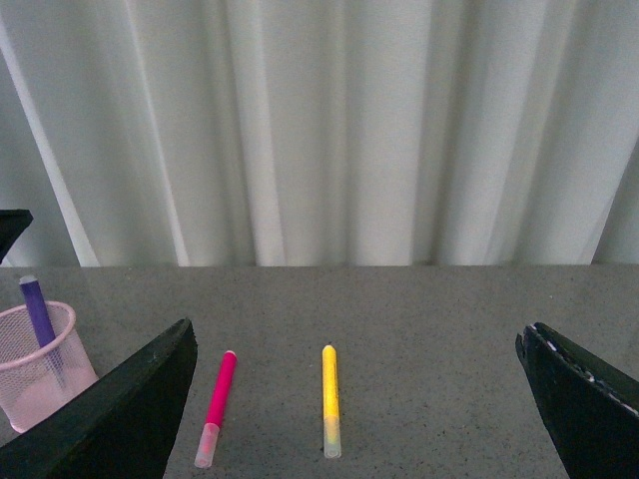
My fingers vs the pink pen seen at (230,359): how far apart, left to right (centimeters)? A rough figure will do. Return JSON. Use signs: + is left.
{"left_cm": 11}
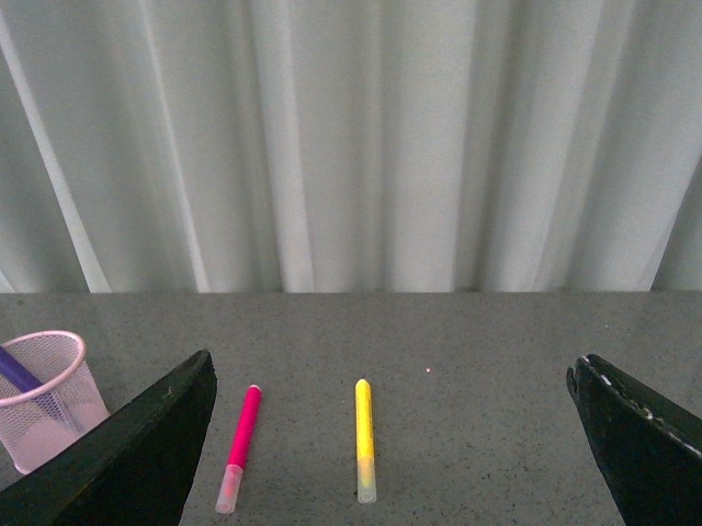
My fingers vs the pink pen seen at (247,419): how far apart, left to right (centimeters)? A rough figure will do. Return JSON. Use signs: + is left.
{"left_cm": 11}
